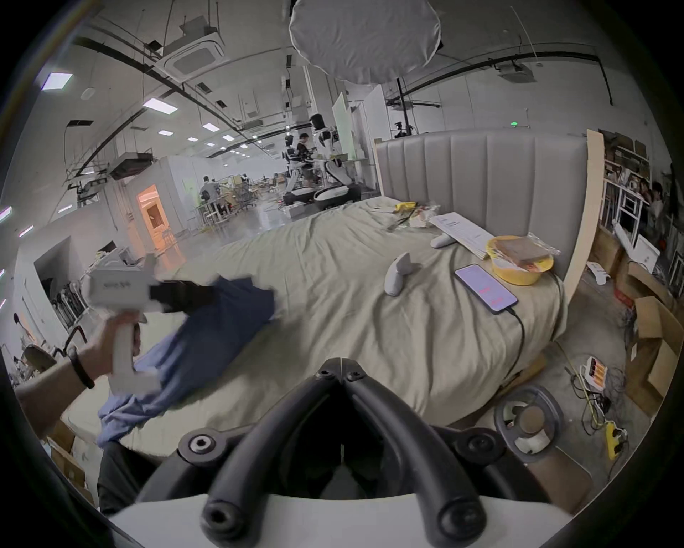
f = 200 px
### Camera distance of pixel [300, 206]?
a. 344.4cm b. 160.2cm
a.

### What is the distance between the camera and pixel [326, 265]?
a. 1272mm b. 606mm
b.

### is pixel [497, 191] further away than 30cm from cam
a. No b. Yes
b.

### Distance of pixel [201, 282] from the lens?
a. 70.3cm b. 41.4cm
a.

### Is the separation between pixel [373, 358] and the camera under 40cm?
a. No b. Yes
b.

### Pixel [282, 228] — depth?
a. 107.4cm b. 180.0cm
a.

